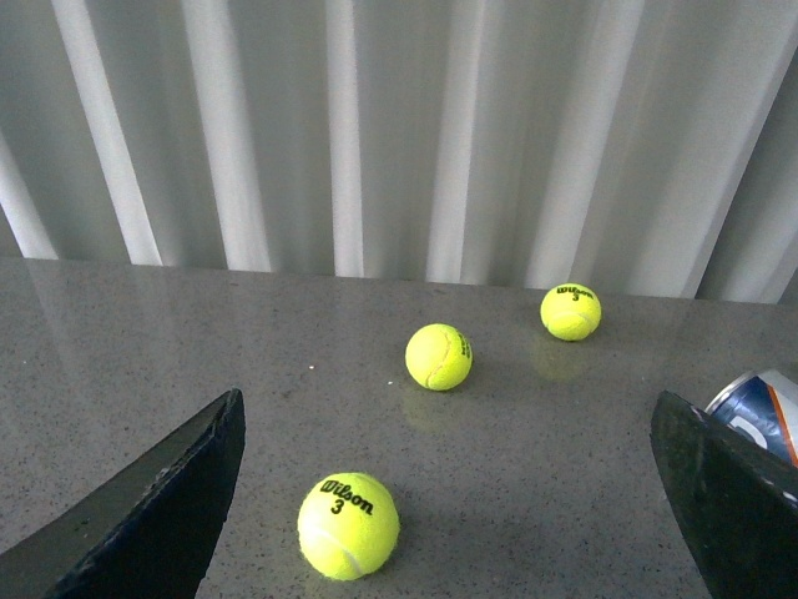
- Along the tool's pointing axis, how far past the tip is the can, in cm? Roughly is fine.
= 16
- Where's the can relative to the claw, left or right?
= right
